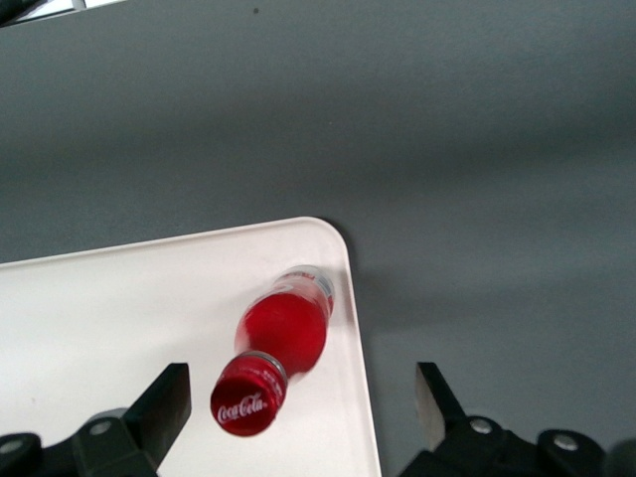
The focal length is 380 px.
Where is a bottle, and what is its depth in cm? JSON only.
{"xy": [281, 332], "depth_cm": 19.6}
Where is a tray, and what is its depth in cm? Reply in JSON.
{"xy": [95, 320], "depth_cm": 33.5}
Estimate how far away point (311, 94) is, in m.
0.313
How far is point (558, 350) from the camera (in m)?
0.322
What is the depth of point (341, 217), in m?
0.321
